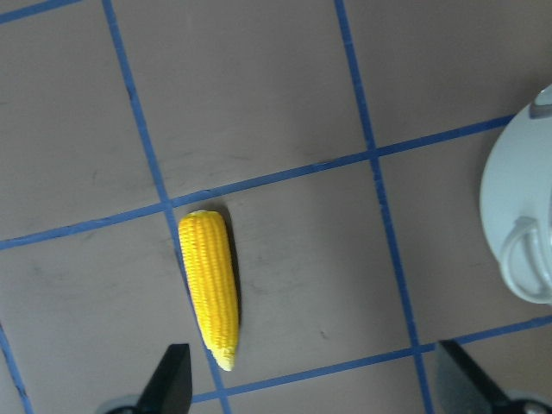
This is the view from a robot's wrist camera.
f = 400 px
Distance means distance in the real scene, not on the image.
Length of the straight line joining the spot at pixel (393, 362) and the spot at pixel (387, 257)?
5.1 inches

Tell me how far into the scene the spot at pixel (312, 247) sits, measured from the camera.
18.0 inches

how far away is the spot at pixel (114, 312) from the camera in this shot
18.7 inches

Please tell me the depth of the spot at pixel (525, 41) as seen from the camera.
16.6 inches

